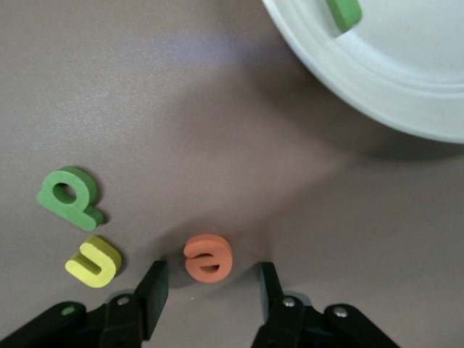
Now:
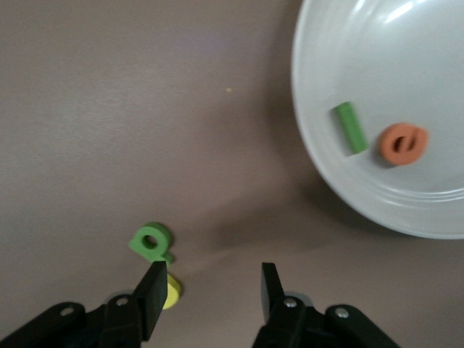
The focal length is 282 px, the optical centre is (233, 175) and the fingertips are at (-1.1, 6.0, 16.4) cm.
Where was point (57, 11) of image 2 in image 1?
out of view
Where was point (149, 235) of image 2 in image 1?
[64, 182]
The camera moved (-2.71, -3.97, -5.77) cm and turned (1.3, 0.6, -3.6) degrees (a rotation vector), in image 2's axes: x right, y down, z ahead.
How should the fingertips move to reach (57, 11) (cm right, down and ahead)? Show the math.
Same point in image 1: out of view, so can't triangulate
Estimated depth ~ 16.7 cm
Right of the camera ~ -10.6 cm
Down from the camera ~ -9.9 cm
Offset = (right, down, depth) - fingertips = (-10.6, -9.9, 16.7) - (-1.1, 6.0, 16.4) = (-9.5, -15.9, 0.3) cm
If I closed now, would that point be between the fingertips? no
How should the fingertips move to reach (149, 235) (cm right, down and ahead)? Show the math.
Same point in image 1: (64, 182)
Lens distortion: small
With the camera's turn undone = (64, 182) rotated by (-1.3, -0.6, 3.6) degrees = (60, 178)
Shift in x = 60 - 149 = -89 px
Pixels from centre = 60 - 233 = -173 px
Depth = (focal length * move right - pixels from centre * move ahead) / shift = (282 * (-2.71) - (-173) * (-5.77)) / (-89) = (-764.22 - 998.21) / (-89) = -1762.43 / (-89) = 19.8 cm
Right of the camera = (x - centre x) * depth / focal length = (149 - 233) * 19.8 / 282 = -5.9 cm
Down from the camera = (y - centre y) * depth / focal length = (235 - 175) * 19.8 / 282 = 4.2 cm
Offset = (right, down, depth) - fingertips = (-5.9, 4.2, 19.8) - (-1.1, 6.0, 16.4) = (-4.8, -1.8, 3.4) cm
If I closed now, would that point be between the fingertips? no
